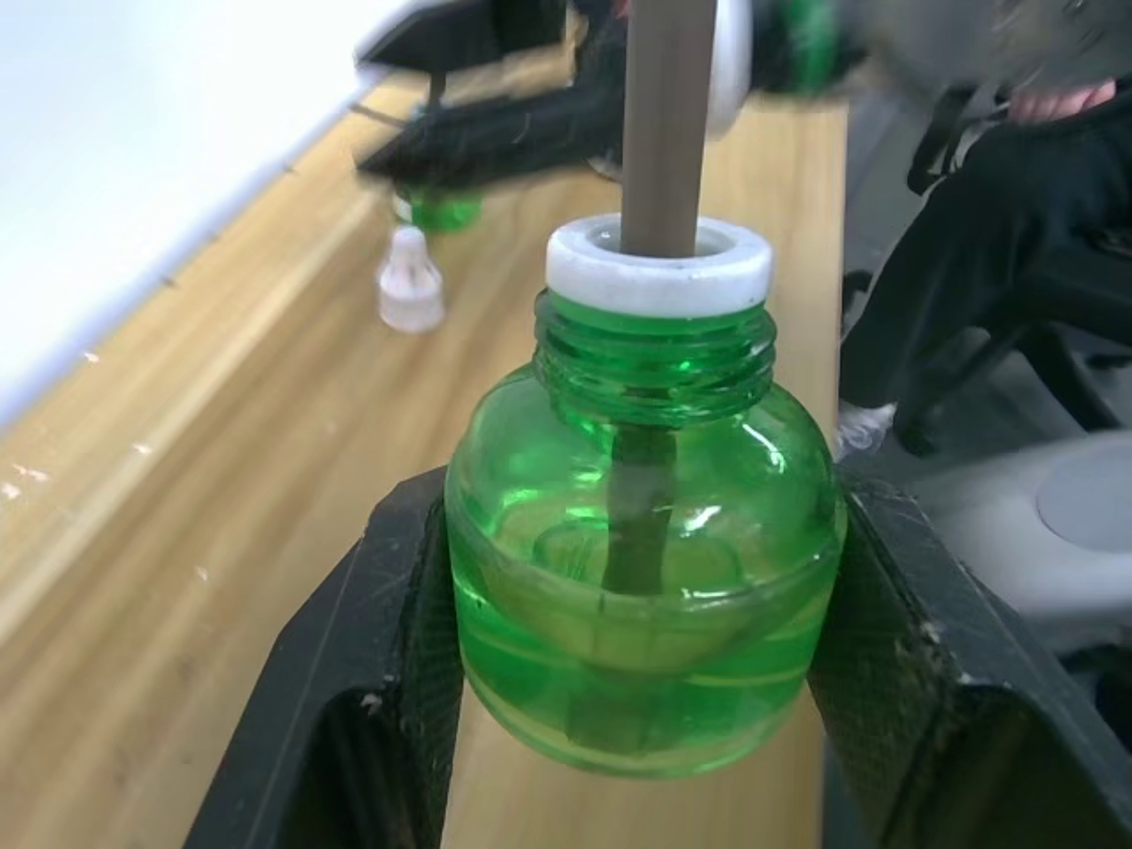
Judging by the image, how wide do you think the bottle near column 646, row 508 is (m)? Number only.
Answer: 0.04
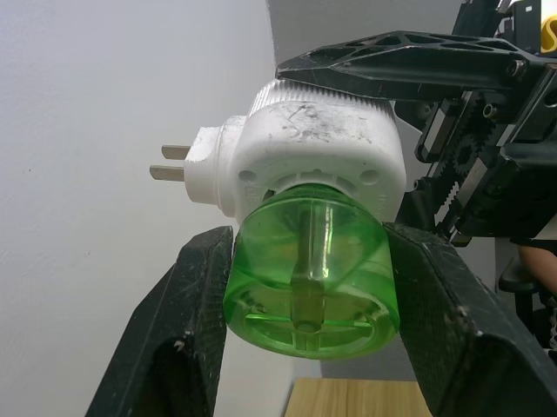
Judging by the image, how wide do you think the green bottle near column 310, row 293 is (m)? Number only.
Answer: 0.04
